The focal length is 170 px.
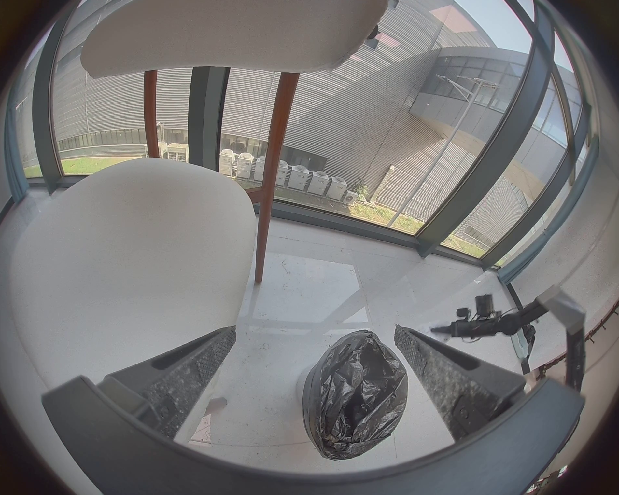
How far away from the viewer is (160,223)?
14.3 cm

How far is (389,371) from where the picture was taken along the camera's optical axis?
0.312 meters

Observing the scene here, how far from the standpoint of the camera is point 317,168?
786mm

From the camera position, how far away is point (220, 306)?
0.129 meters

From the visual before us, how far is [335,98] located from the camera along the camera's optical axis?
554mm

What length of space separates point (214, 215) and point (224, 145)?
69.1cm

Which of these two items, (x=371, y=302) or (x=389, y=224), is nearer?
(x=371, y=302)

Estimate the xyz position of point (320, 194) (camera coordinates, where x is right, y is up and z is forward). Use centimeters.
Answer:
(6.2, 28.9, 89.4)

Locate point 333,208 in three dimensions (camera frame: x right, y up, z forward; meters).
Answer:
(0.138, 0.225, 0.969)

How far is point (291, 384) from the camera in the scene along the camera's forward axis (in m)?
0.422

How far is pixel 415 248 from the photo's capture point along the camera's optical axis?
1.187m

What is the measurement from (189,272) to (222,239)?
5.0 cm

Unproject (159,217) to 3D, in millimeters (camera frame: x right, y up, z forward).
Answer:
(-165, 34, 147)

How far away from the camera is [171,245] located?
13.4 centimetres

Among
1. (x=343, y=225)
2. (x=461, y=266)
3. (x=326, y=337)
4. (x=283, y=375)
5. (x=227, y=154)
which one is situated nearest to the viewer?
(x=283, y=375)

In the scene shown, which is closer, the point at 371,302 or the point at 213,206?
the point at 213,206

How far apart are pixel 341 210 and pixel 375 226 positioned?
271mm

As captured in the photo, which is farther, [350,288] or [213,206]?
[350,288]

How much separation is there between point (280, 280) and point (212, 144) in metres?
0.636

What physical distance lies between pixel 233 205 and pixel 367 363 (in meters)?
0.424

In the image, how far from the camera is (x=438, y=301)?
2.926ft

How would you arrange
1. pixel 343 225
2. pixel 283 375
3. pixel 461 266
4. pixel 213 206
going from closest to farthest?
pixel 213 206 → pixel 283 375 → pixel 343 225 → pixel 461 266

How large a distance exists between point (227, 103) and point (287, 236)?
659 millimetres
